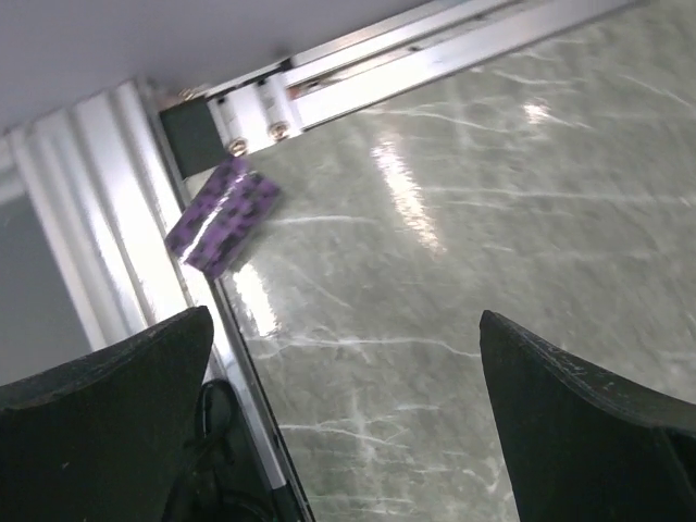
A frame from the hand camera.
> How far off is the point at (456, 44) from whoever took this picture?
Approximately 30.3cm.
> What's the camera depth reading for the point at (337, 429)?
Estimated at 30.9cm.
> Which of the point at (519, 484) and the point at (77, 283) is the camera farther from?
That's the point at (77, 283).
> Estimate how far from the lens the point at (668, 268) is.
28.9cm, roughly.
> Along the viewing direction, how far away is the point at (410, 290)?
I'd say 30.1cm.
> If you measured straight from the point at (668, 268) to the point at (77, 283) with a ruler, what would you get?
Best guess: 38.0cm.
